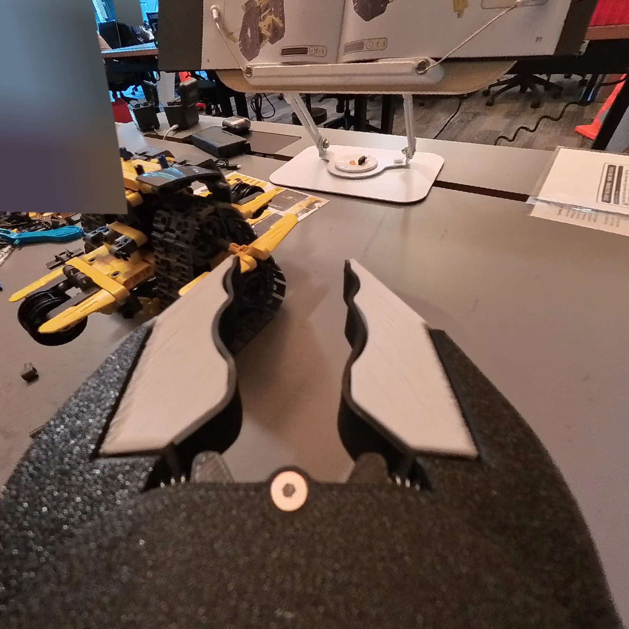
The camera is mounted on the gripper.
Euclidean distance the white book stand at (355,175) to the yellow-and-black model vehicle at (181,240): 32.4 centimetres
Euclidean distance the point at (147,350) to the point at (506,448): 8.6 centimetres
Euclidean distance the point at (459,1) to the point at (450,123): 315.3 centimetres
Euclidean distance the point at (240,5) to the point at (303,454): 45.1 centimetres
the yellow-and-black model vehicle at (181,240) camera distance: 17.4 centimetres
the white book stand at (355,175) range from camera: 42.8 centimetres
